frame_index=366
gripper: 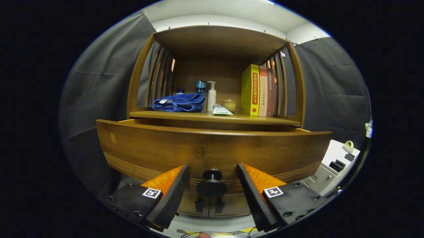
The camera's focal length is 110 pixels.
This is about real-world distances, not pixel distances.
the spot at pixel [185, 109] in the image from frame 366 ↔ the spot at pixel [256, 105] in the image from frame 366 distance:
0.30 meters
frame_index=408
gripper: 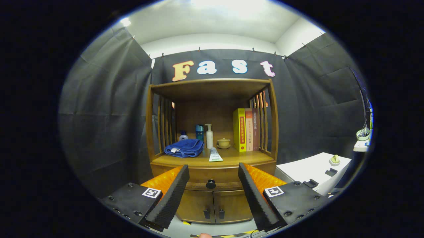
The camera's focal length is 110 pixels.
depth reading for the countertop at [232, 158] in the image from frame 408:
0.50 meters
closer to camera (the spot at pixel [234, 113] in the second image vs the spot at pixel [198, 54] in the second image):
The spot at pixel [234, 113] in the second image
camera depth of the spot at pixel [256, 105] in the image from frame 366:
0.45 meters
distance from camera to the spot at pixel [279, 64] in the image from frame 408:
1.30 meters
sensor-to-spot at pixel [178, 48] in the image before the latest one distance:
0.41 meters
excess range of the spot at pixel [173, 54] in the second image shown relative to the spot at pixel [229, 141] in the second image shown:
0.58 meters
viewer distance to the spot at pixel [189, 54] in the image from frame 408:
1.31 meters
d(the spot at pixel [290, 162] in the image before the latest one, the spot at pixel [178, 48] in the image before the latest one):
0.68 meters
